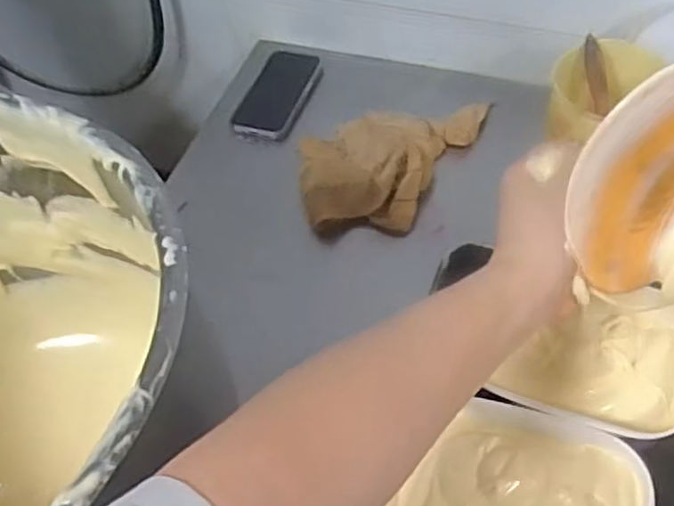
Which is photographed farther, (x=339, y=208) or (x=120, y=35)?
(x=120, y=35)

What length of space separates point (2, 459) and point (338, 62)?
615 mm

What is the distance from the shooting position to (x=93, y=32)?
1171 millimetres

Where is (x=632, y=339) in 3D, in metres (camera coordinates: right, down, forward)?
(0.210, 0.061, 0.465)

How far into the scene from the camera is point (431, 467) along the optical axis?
17.16 inches

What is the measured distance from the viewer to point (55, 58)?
46.99 inches

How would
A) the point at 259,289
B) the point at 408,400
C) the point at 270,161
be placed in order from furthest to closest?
the point at 270,161, the point at 259,289, the point at 408,400

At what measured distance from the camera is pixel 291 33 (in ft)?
3.282

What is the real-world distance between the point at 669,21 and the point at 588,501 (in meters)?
0.578

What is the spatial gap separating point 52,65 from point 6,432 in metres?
0.737

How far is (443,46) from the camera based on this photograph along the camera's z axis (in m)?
0.947

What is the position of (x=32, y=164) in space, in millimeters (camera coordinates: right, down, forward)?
(-202, -58, 520)

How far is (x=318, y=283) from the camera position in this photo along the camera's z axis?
76.6 cm

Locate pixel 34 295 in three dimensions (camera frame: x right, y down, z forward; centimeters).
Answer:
(-24.9, 3.8, 63.5)

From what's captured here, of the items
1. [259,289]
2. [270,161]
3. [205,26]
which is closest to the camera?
[259,289]

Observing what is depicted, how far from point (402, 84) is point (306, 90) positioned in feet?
0.412

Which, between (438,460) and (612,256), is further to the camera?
(438,460)

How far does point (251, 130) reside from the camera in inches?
35.68

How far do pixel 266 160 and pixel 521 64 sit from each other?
356 millimetres

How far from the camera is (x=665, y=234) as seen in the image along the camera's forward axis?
361mm

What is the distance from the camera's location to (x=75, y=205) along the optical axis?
0.556 meters

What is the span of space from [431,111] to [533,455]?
0.587 m

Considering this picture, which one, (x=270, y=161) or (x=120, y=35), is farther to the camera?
(x=120, y=35)
